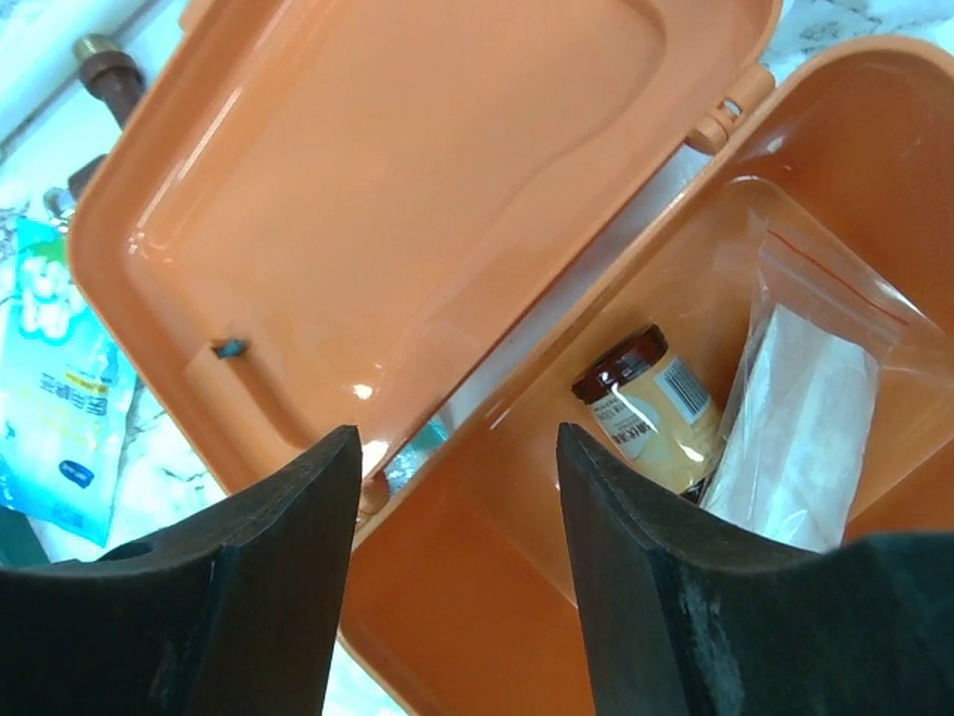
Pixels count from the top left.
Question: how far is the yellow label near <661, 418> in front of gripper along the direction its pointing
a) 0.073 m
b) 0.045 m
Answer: b

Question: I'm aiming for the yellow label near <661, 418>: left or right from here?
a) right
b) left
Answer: a

